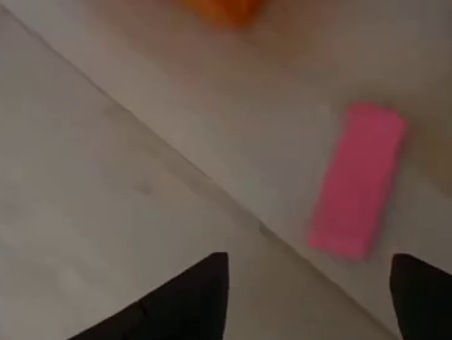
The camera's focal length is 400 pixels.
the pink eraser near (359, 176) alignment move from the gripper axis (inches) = 0.7 to the right, 0.7 up
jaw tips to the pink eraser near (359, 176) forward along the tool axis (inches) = 1.5
